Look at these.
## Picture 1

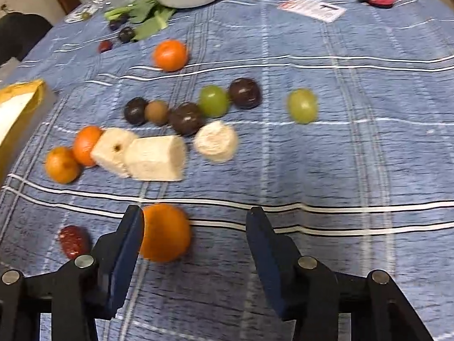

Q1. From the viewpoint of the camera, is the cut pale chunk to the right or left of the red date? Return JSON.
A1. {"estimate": "right"}

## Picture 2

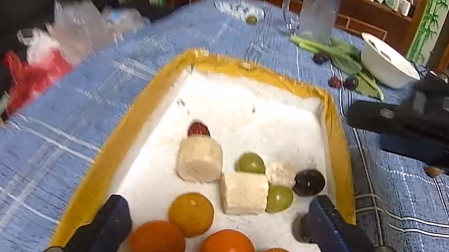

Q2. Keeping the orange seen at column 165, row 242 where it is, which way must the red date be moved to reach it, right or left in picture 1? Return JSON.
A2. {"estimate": "right"}

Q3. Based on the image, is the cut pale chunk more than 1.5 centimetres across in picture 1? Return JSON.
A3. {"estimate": true}

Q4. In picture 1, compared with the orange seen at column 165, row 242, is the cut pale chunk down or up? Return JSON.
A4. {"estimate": "up"}

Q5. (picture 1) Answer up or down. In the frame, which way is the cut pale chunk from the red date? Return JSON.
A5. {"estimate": "up"}

